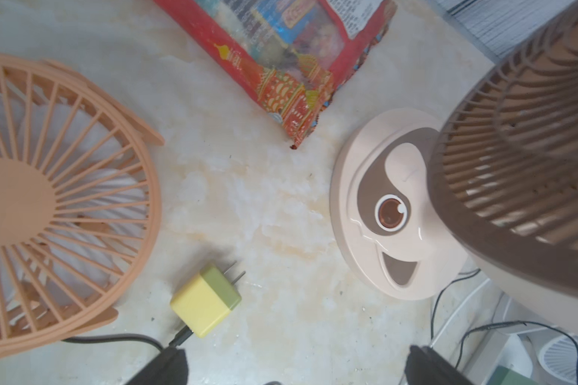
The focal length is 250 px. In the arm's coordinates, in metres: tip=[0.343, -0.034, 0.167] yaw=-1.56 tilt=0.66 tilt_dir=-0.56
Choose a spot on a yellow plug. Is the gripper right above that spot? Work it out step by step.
Yellow plug: at (206, 303)
Going straight down, the gripper lands at: (226, 275)
Error right in the image ≈ -0.017 m
Error up in the image ≈ -0.018 m
Image right, in the arm's axes = (cos(yaw), sin(yaw)) = (cos(-1.56), sin(-1.56)) = (0.011, -1.000)
Image up, in the arm's axes = (-sin(yaw), cos(yaw)) = (1.000, 0.011)
Move = error right × image right + error up × image up = -0.017 × (0.011, -1.000) + (-0.018) × (1.000, 0.011) = (-0.018, 0.017) m
Target = tip + move = (0.343, -0.034) + (-0.018, 0.017) = (0.325, -0.017) m
Length of the move = √((-0.018)² + 0.017²) = 0.025 m
Lined up (within 0.02 m)? 0.025 ≥ 0.02, so no
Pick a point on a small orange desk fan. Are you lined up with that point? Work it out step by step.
Small orange desk fan: at (0, 206)
Going straight down, the gripper lands at: (226, 275)
Error right in the image ≈ -0.132 m
Error up in the image ≈ 0.052 m
Image right, in the arm's axes = (cos(yaw), sin(yaw)) = (cos(-1.56), sin(-1.56)) = (0.011, -1.000)
Image up, in the arm's axes = (-sin(yaw), cos(yaw)) = (1.000, 0.011)
Move = error right × image right + error up × image up = -0.132 × (0.011, -1.000) + 0.052 × (1.000, 0.011) = (0.051, 0.133) m
Target = tip + move = (0.343, -0.034) + (0.051, 0.133) = (0.394, 0.099) m
Length of the move = √(0.051² + 0.133²) = 0.142 m
Lined up (within 0.02 m)? 0.142 ≥ 0.02, so no
